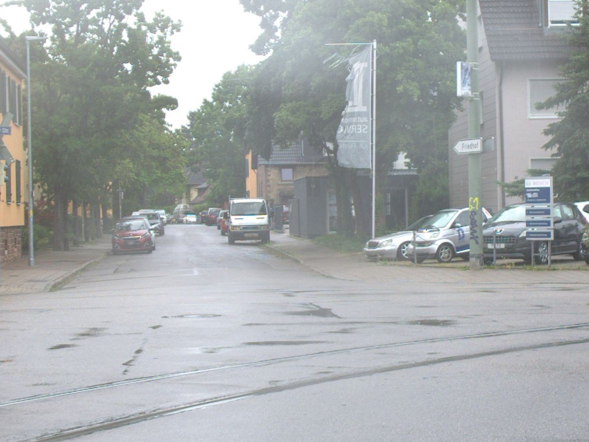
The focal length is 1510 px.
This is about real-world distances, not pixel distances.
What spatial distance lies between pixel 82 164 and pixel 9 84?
13360 millimetres

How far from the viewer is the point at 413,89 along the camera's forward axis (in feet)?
165

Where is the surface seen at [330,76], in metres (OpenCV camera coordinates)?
(1.24, -4.96, 52.28)

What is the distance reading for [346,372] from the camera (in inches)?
552

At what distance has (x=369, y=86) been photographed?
48981 millimetres

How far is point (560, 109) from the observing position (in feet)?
182

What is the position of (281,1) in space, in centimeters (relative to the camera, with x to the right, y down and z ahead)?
(-51, -859, 5973)

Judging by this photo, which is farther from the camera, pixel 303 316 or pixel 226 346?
pixel 303 316

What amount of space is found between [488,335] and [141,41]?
42.2 metres

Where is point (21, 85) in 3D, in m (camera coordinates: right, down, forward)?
(-8.96, -4.42, 49.50)

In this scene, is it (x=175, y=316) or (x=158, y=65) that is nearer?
(x=175, y=316)

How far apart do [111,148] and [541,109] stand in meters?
16.9

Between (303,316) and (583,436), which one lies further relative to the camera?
(303,316)

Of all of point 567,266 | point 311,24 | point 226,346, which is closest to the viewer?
point 226,346

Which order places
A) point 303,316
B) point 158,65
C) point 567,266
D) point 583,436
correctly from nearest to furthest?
point 583,436 < point 303,316 < point 567,266 < point 158,65

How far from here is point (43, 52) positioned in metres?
58.7

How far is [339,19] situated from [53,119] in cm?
1213

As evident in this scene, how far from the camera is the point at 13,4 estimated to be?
61911 millimetres

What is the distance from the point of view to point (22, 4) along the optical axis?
62.0m

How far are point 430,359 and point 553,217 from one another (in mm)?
21820

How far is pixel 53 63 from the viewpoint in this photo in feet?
190

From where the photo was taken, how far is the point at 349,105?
2034 inches

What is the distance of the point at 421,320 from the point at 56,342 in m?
5.20
